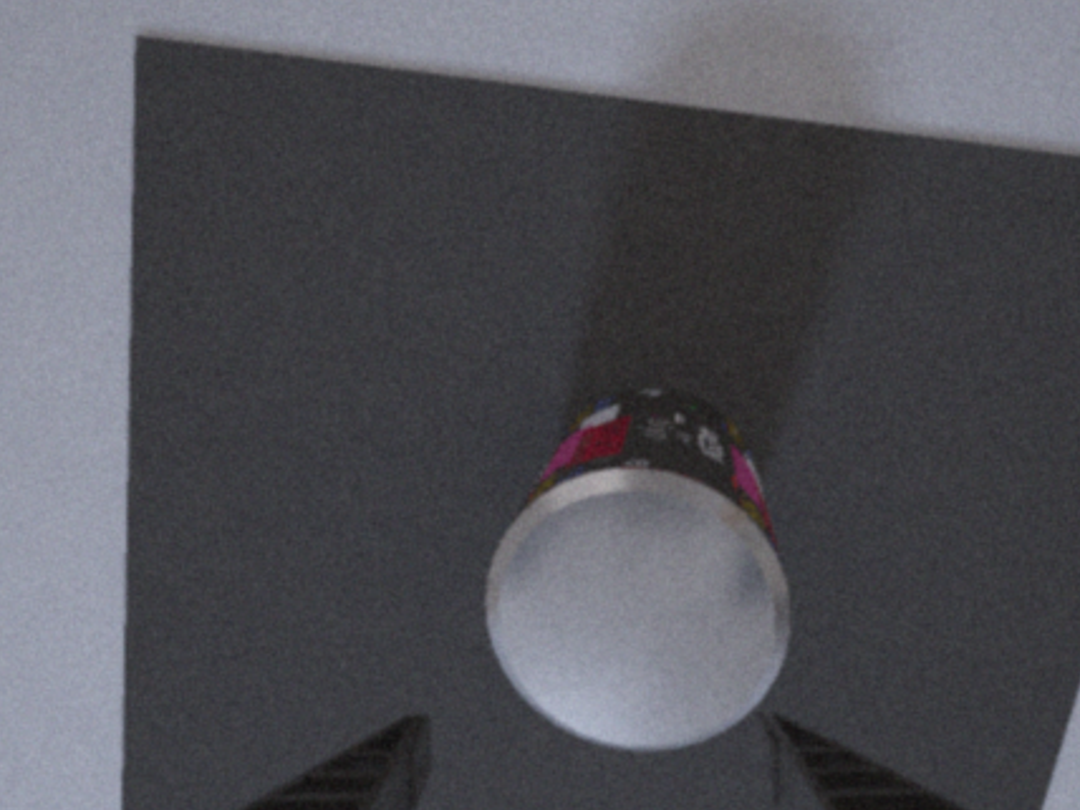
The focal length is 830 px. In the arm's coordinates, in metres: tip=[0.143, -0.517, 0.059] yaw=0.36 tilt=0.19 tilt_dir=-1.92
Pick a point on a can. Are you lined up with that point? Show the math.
Can: pixel (642, 576)
Going straight down, the gripper lands at: (610, 644)
Gap right in the image ≈ 0.008 m
Gap up in the image ≈ 0.018 m
Image right, in the arm's axes = (cos(yaw), sin(yaw)) = (cos(0.36), sin(0.36)) = (0.936, 0.352)
Image up, in the arm's axes = (-sin(yaw), cos(yaw)) = (-0.352, 0.936)
Move = gap right × image right + gap up × image up = 0.008 × (0.936, 0.352) + 0.018 × (-0.352, 0.936) = (0.001, 0.020) m
New position = tip + move = (0.143, -0.517) + (0.001, 0.020) = (0.144, -0.497) m
Distance to move = √(0.001² + 0.020²) = 0.02002 m
Lined up (within 0.02 m)? 0.02002 ≥ 0.02, so no
